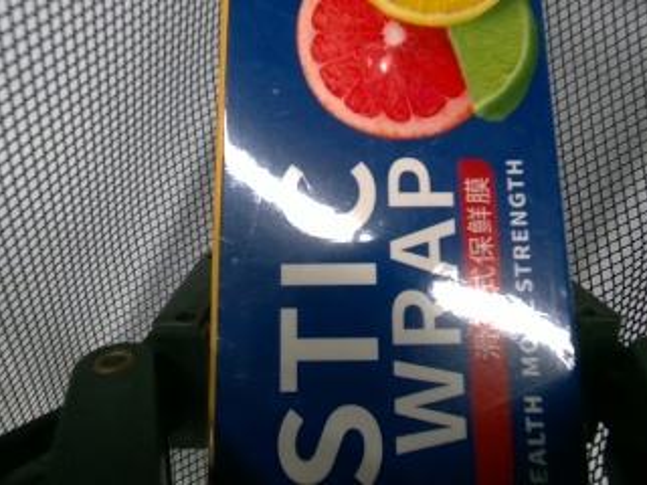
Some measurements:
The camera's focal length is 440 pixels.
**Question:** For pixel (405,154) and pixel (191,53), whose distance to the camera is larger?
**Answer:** Pixel (191,53)

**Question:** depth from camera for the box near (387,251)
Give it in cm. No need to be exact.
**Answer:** Around 7 cm

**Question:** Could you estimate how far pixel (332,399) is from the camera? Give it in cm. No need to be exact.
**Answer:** Around 7 cm

